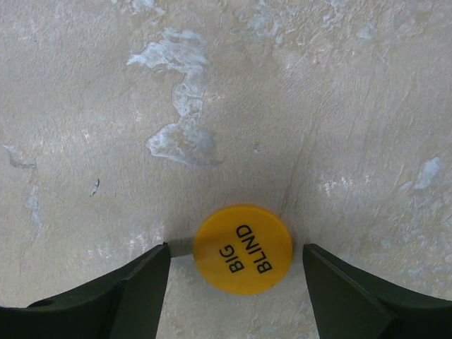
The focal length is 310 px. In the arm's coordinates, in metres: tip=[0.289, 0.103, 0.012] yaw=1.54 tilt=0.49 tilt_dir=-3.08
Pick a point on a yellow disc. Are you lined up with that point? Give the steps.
Yellow disc: pixel (243, 240)
Where the gripper would land: (236, 246)
Gap right in the image: about 0.003 m
Gap up in the image: about 0.003 m
Image right, in the arm's axes = (cos(yaw), sin(yaw)) = (cos(1.54), sin(1.54)) = (0.031, 1.000)
Image up, in the arm's axes = (-sin(yaw), cos(yaw)) = (-1.000, 0.031)
Move = gap right * image right + gap up * image up = 0.003 * (0.031, 1.000) + 0.003 * (-1.000, 0.031) = (-0.003, 0.003) m
Goal = tip + move = (0.289, 0.103) + (-0.003, 0.003) = (0.286, 0.106) m
Distance to move = sqrt((-0.003)^2 + 0.003^2) = 0.004 m
Lined up (within 0.02 m)? 0.004 < 0.02, so yes
